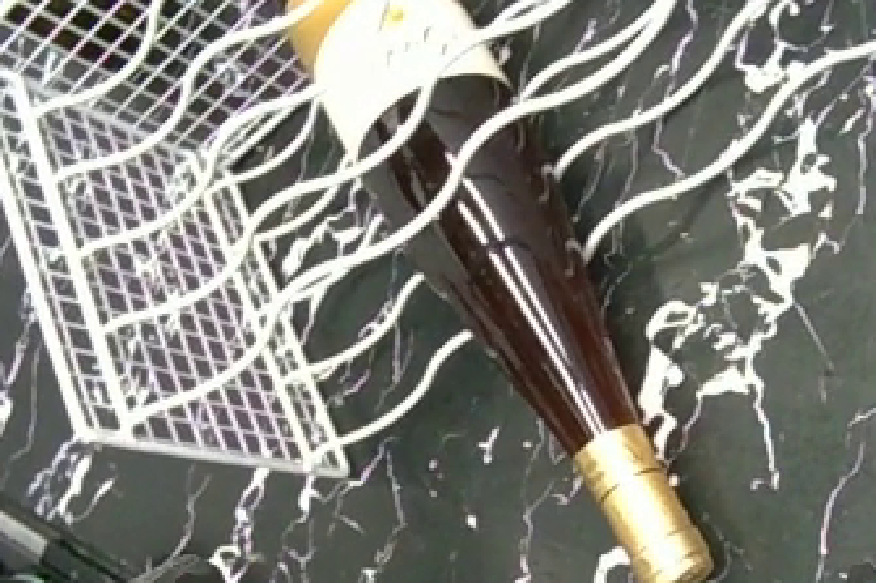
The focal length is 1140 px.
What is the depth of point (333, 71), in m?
0.468
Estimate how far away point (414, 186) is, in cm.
45.1
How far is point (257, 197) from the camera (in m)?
0.595
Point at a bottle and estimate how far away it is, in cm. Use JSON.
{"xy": [495, 254], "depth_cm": 44.1}
